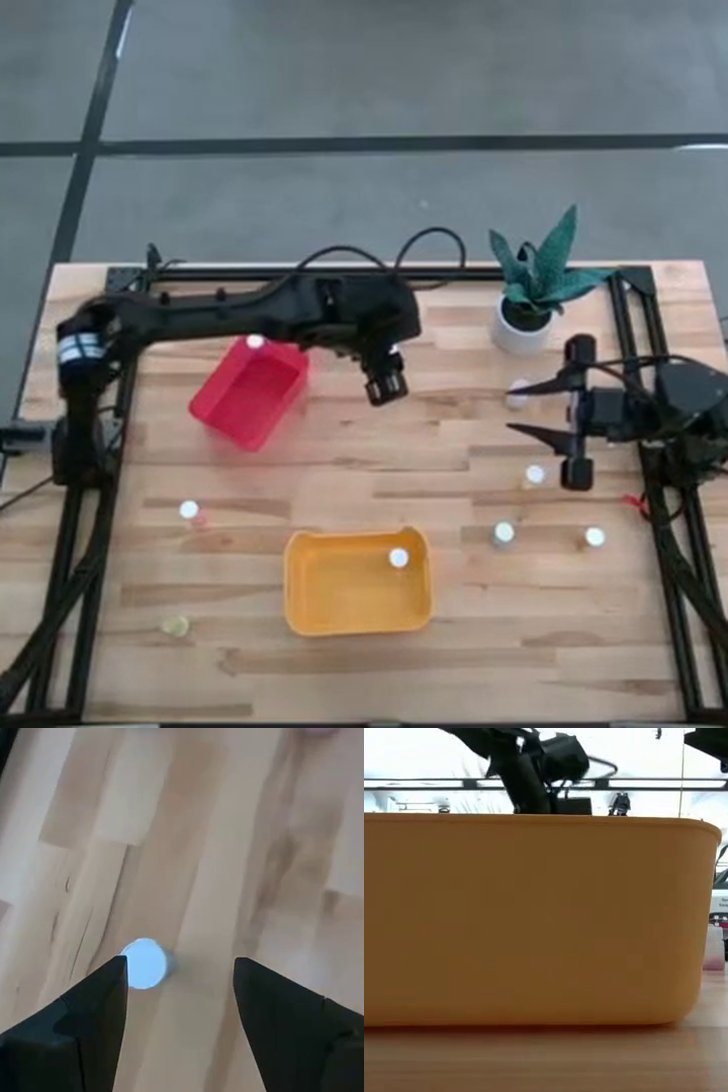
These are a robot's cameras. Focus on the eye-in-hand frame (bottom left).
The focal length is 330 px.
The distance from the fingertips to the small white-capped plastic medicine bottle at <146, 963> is 65 mm.
